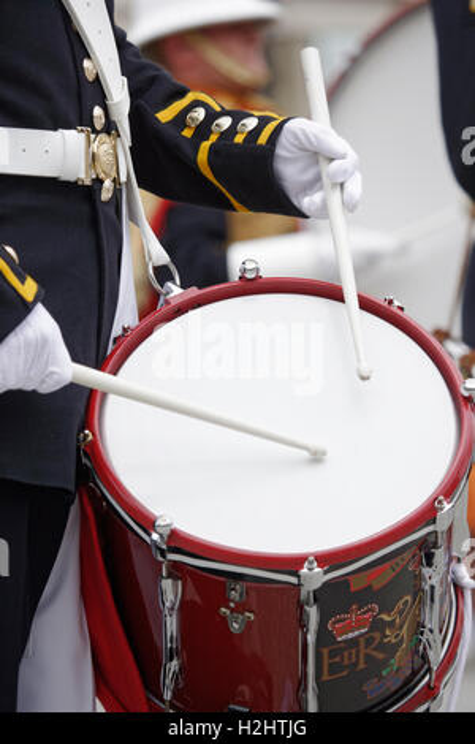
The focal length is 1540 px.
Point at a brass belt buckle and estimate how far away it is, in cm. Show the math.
Location: (100, 160)
Edge pixels: (87, 127), (106, 200)
Size in the image = sqrt((106 - 87)^2 + (200 - 127)^2) = 75 px
Physical size: about 7.0 cm
Depth = focal length * physical size / size in the image = 1540 * 7.0 / 75 = 143.7 cm
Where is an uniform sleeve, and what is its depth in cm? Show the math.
Location: (200, 143)
Edge pixels: (116, 34), (303, 216)
Size in the image = sqrt((303 - 116)^2 + (216 - 34)^2) = 261 px
Physical size: about 26.5 cm
Depth = focal length * physical size / size in the image = 1540 * 26.5 / 261 = 156.4 cm
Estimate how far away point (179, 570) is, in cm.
137.1
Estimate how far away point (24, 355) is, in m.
1.314
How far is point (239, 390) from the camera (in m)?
1.450
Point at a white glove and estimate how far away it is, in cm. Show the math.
Location: (307, 167)
Edge pixels: (285, 124), (349, 211)
Size in the image = sqrt((349 - 285)^2 + (211 - 124)^2) = 108 px
Physical size: about 10.7 cm
Depth = focal length * physical size / size in the image = 1540 * 10.7 / 108 = 152.6 cm
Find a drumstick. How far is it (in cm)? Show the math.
Location: (336, 206)
Edge pixels: (307, 48), (364, 377)
Size in the image = sqrt((364 - 307)^2 + (377 - 48)^2) = 334 px
Physical size: about 33.4 cm
Depth = focal length * physical size / size in the image = 1540 * 33.4 / 334 = 154.0 cm
